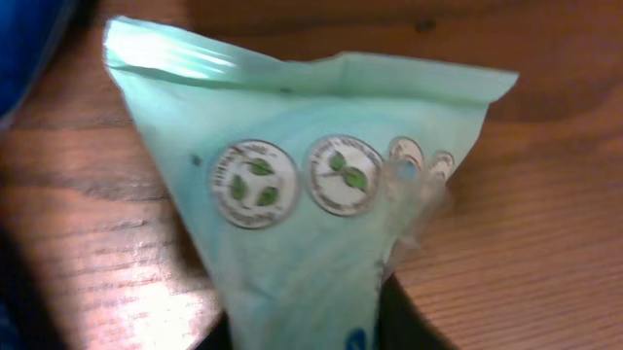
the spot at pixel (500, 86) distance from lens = 100 mm
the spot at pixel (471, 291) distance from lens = 119 mm
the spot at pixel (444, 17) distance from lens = 93 mm
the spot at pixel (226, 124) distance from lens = 76 mm
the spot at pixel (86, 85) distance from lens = 80 mm
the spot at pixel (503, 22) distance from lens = 97 mm
